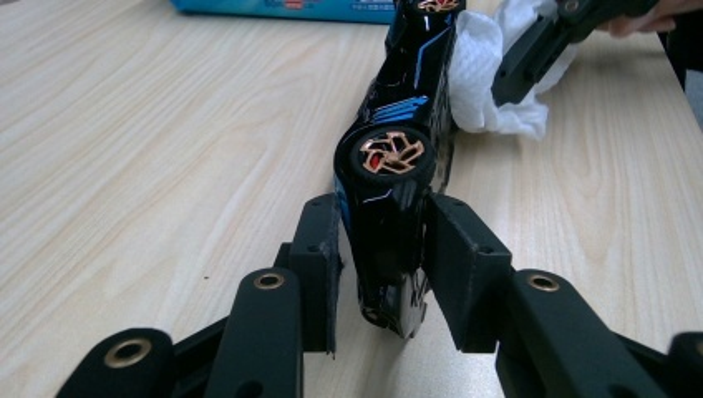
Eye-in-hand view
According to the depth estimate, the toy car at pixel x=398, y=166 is 79mm from the camera.
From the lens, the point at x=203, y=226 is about 157mm away.
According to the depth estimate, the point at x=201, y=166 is 178mm from the camera.
